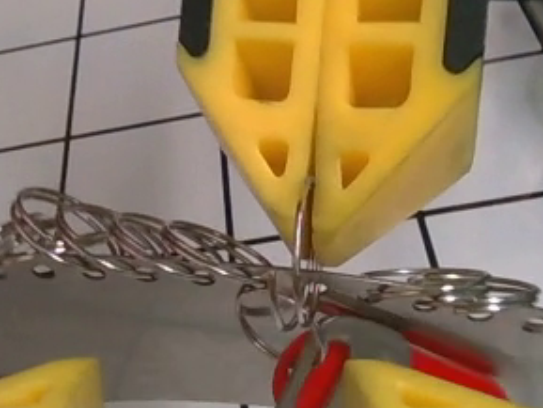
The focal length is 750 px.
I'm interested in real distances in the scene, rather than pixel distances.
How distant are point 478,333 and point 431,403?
0.142 ft

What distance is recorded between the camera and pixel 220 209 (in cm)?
41.8

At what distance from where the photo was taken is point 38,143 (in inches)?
18.45

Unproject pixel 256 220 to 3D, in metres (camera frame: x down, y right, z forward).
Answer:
(0.008, -0.009, 0.409)

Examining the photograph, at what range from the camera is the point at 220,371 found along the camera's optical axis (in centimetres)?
14.2

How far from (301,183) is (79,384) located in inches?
1.97

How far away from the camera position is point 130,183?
43.8cm

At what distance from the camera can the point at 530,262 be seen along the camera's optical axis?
372 mm

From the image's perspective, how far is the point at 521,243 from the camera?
0.379 meters

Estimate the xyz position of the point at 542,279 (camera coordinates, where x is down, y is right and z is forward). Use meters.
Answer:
(0.034, 0.127, 0.367)

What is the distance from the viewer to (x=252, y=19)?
0.423 feet

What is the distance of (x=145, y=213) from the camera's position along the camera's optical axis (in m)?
0.423

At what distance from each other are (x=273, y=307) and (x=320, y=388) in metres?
0.015

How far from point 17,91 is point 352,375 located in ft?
1.515

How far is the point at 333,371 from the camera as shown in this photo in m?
0.126

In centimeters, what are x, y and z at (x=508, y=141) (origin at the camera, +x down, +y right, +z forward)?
(-3.5, 12.9, 41.7)

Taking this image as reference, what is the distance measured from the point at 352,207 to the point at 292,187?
0.033 feet
